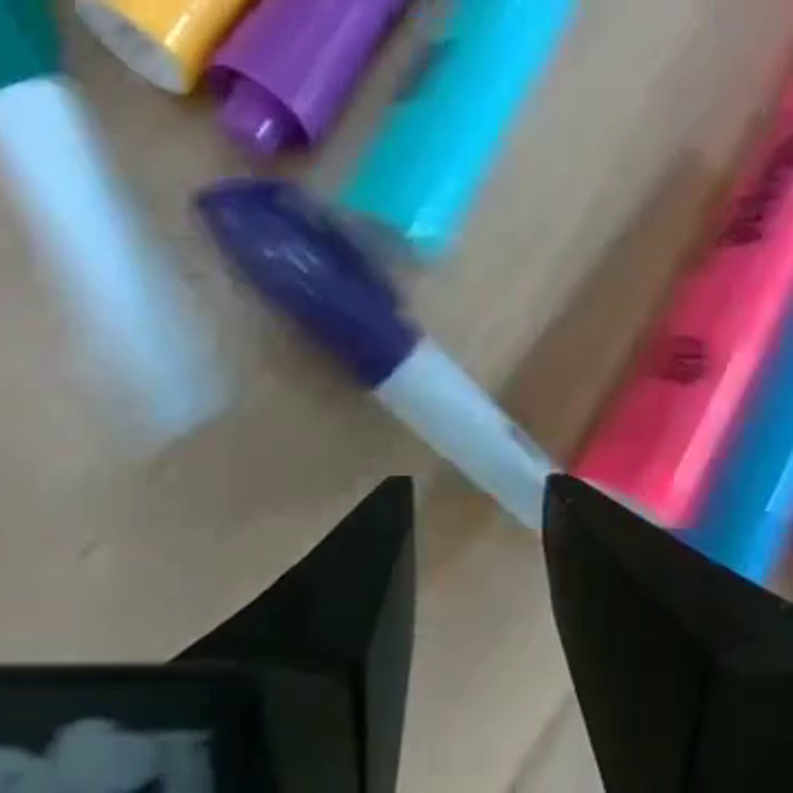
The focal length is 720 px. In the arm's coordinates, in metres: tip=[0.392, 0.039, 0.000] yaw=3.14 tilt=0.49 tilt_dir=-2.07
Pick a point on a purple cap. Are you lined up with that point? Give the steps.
Purple cap: at (382, 362)
Going straight down, the gripper lands at: (471, 513)
Error right in the image ≈ -0.018 m
Error up in the image ≈ 0.023 m
Image right, in the arm's axes = (cos(yaw), sin(yaw)) = (cos(3.14), sin(3.14)) = (-1.000, 0.002)
Image up, in the arm's axes = (-sin(yaw), cos(yaw)) = (-0.002, -1.000)
Move = error right × image right + error up × image up = -0.018 × (-1.000, 0.002) + 0.023 × (-0.002, -1.000) = (0.018, -0.023) m
New position = tip + move = (0.392, 0.039) + (0.018, -0.023) = (0.410, 0.016) m
Distance to move = √(0.018² + (-0.023)²) = 0.029 m
Lined up (within 0.02 m)? 0.029 ≥ 0.02, so no
